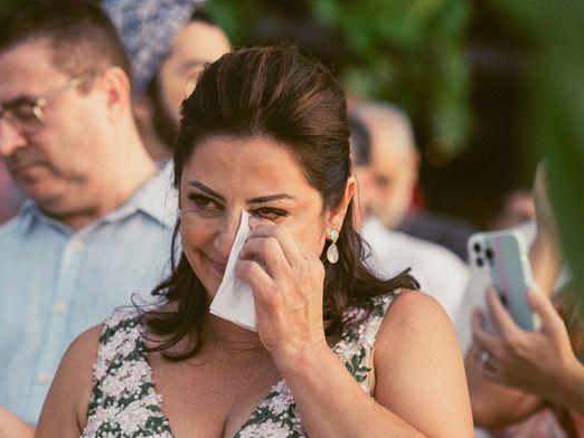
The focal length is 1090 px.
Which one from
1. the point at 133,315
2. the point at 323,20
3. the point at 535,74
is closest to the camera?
the point at 535,74

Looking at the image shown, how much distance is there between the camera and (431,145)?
835cm

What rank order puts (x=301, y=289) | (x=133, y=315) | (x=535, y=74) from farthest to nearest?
1. (x=133, y=315)
2. (x=301, y=289)
3. (x=535, y=74)

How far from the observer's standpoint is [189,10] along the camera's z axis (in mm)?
3574

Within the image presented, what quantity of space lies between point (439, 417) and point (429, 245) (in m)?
2.67

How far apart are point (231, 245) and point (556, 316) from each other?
35.5 inches

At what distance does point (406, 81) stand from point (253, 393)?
4608 mm

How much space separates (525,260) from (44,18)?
1472 mm

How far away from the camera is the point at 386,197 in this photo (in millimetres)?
5703

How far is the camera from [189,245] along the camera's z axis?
6.91 feet

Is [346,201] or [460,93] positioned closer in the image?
[346,201]

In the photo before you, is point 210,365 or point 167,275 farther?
point 167,275

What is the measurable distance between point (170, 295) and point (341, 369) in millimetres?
600

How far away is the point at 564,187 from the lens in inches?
11.4

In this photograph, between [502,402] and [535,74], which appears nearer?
[535,74]

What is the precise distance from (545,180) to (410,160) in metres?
5.62

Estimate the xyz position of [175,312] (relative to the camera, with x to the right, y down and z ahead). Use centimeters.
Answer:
(-25, 20, 231)

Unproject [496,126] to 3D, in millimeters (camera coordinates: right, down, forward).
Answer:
(1614, -730, 8647)

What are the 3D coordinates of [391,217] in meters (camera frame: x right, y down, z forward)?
(0.53, -0.01, 5.81)

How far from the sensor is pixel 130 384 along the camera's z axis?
83.8 inches

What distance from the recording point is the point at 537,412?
2917 millimetres

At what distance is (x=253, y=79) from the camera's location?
6.96 ft

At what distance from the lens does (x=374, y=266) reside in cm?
250
